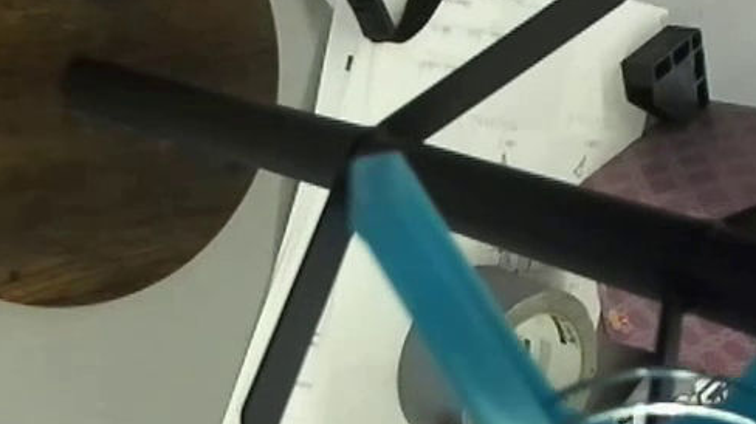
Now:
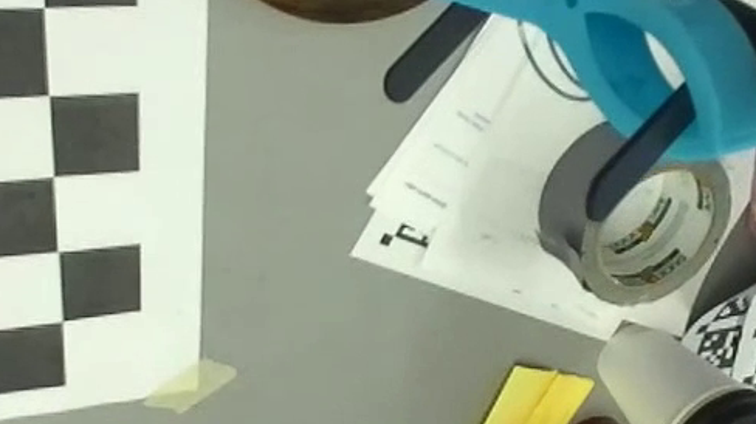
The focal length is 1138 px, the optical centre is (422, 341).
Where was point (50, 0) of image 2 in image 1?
out of view
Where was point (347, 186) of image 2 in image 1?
out of view
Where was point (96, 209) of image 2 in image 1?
out of view
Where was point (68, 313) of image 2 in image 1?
out of view
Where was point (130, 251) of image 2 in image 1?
out of view
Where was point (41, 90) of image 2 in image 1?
out of view
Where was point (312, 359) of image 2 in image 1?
out of view
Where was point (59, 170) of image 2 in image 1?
out of view
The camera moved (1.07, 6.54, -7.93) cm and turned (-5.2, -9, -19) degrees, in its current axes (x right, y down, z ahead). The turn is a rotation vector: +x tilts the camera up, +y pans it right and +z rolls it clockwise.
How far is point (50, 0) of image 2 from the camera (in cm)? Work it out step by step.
Match in image 1: out of view, so can't triangulate
Estimated depth ≈ 48.5 cm
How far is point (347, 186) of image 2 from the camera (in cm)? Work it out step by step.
Match in image 1: out of view, so can't triangulate
Estimated depth ≈ 59.9 cm
